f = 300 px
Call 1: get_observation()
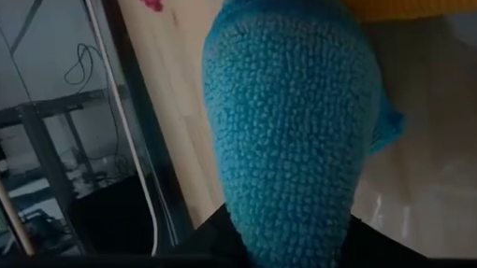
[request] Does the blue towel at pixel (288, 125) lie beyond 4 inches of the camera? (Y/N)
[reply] N.
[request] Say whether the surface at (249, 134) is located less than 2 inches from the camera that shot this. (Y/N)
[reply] N.
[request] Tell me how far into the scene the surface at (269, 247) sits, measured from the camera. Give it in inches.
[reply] 2.4
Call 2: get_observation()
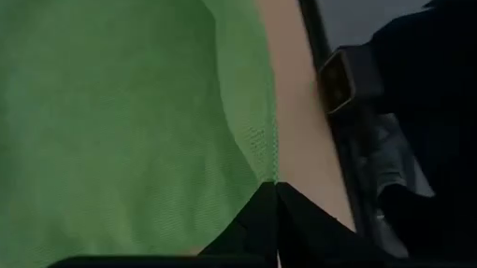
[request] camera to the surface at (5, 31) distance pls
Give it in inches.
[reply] 10.4
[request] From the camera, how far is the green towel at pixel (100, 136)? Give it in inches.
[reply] 9.8
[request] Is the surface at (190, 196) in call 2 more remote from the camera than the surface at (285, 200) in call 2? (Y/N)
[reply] Y.
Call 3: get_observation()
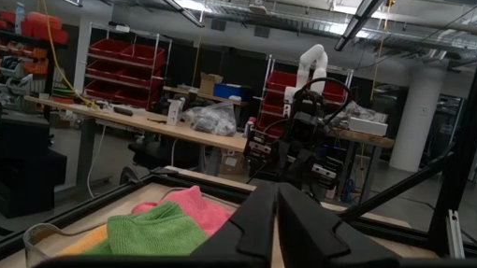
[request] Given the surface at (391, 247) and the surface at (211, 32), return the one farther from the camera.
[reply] surface at (211, 32)
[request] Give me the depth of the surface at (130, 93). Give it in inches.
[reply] 190.4
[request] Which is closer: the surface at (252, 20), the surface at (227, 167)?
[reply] surface at (227, 167)
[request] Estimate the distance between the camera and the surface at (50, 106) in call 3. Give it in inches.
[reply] 104.9
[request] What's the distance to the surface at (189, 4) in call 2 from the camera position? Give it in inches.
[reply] 11.4
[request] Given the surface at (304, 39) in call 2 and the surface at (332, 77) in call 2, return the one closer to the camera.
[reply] surface at (332, 77) in call 2
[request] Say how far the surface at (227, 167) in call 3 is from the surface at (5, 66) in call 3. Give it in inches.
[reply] 83.9
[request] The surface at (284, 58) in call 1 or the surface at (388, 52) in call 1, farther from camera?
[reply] surface at (388, 52) in call 1
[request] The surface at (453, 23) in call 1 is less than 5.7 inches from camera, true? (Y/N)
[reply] Y.
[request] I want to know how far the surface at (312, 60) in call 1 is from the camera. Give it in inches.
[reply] 2.5
